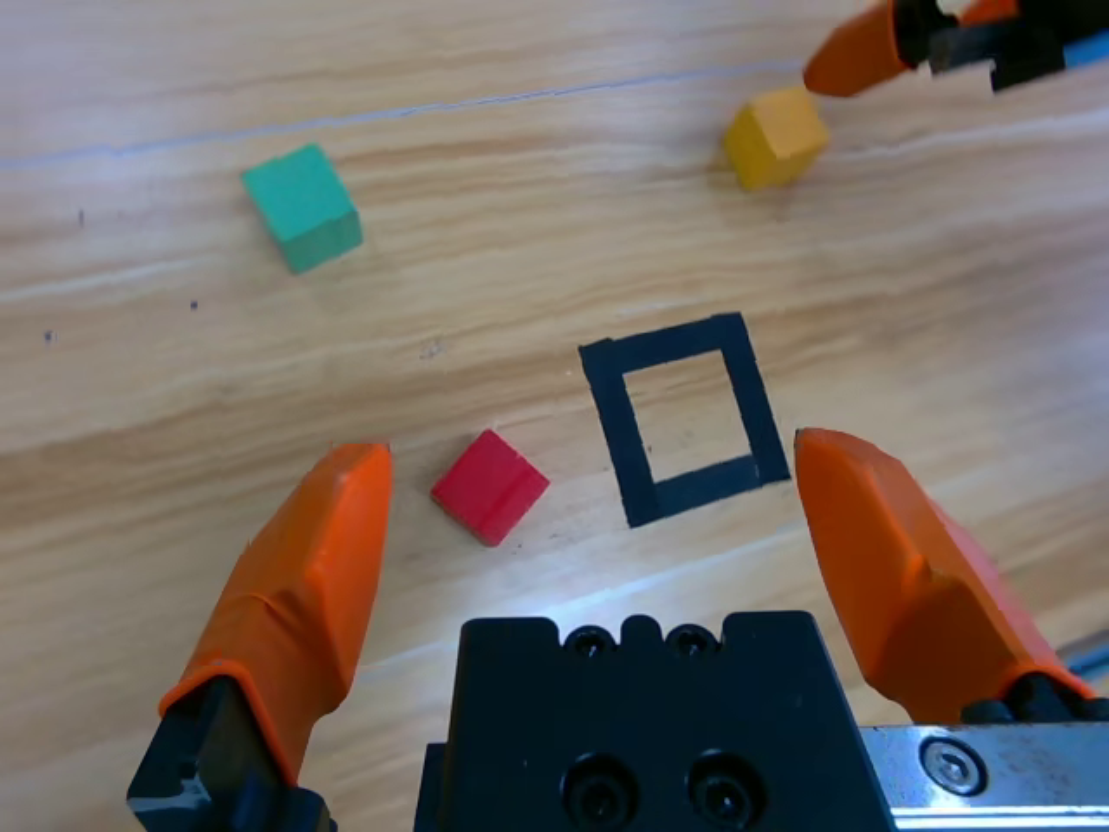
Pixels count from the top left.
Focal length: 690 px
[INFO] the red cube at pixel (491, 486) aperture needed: 39 millimetres
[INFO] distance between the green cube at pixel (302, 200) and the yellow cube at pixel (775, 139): 257 millimetres
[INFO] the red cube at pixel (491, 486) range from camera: 316 millimetres
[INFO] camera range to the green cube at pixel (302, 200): 321 millimetres
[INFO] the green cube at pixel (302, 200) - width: 41 millimetres
